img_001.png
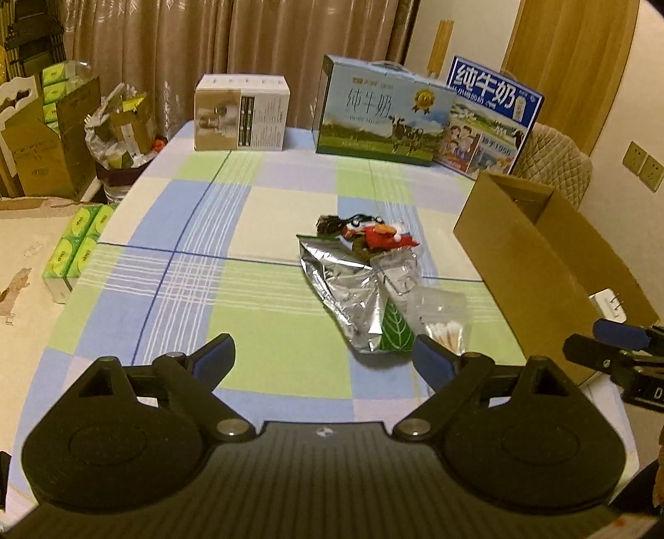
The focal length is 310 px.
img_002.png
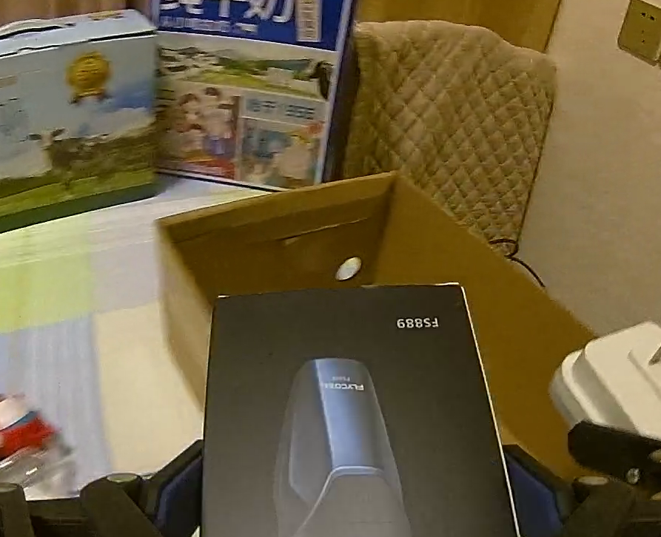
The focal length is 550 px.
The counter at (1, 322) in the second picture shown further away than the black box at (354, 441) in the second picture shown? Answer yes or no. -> yes
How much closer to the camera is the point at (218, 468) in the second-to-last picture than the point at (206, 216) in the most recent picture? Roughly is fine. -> 33 centimetres
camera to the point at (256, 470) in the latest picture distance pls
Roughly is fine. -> about 12 centimetres
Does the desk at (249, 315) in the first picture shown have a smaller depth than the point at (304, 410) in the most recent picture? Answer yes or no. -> no
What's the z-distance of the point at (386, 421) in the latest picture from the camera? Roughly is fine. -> about 13 centimetres
